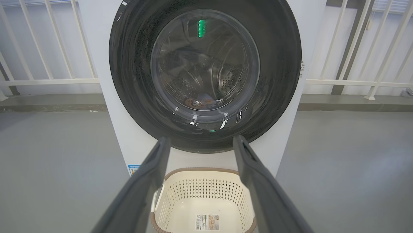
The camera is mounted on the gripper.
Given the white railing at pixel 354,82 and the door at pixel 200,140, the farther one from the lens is the white railing.
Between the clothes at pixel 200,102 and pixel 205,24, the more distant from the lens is the clothes at pixel 200,102.
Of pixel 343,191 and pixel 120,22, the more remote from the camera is pixel 343,191.
